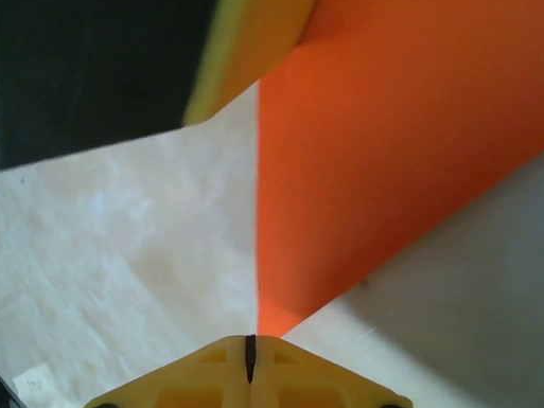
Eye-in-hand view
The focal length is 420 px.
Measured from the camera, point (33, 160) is 6.5 centimetres away.
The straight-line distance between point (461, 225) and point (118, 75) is 7.0 centimetres.
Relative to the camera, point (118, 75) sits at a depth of 6.1 centimetres.
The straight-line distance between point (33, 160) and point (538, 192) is 8.7 centimetres.
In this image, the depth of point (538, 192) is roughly 7.6 centimetres.
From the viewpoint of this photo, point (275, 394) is 6.8 centimetres away.
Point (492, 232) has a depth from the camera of 8.2 centimetres.
